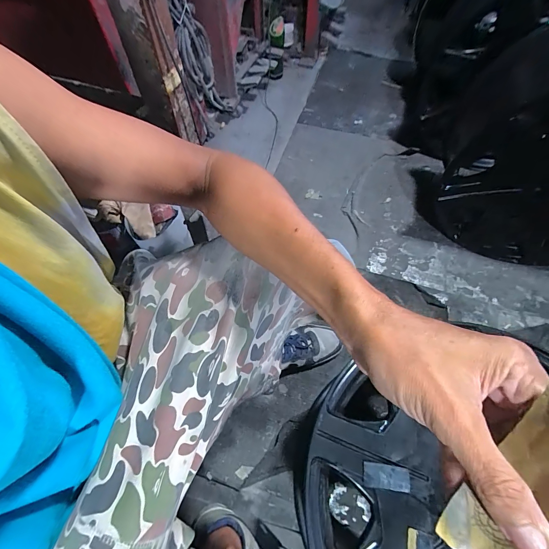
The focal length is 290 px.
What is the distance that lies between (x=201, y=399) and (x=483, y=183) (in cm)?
83.3

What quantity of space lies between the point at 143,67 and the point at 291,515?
0.820m

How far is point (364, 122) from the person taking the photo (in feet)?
4.072

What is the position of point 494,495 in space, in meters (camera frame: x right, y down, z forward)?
(0.099, 0.099, 0.132)

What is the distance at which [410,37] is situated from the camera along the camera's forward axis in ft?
4.416

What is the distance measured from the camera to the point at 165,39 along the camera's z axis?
37.1 cm

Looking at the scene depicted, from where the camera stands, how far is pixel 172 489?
266 mm

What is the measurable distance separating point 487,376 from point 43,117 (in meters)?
0.315

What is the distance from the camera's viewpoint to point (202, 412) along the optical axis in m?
0.283

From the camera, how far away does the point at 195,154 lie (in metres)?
0.292

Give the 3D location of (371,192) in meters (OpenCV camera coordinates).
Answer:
(0.342, -0.290, 1.038)

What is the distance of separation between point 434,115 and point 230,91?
749mm

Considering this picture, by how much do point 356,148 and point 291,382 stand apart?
933mm

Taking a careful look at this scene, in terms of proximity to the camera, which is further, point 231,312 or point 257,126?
point 257,126

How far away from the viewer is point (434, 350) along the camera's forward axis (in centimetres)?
15.9

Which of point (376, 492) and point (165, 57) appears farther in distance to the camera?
point (376, 492)

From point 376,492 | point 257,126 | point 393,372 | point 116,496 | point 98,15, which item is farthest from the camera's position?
point 257,126

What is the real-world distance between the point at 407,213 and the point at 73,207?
1001 mm

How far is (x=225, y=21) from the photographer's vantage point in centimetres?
91.4

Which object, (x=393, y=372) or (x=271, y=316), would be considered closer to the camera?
(x=393, y=372)

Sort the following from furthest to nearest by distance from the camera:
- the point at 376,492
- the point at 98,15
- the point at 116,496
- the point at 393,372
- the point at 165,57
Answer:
the point at 98,15 → the point at 376,492 → the point at 165,57 → the point at 116,496 → the point at 393,372

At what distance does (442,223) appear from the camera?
2.901 feet

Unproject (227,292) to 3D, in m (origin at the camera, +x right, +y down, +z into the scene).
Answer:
(-0.050, 0.019, 0.311)
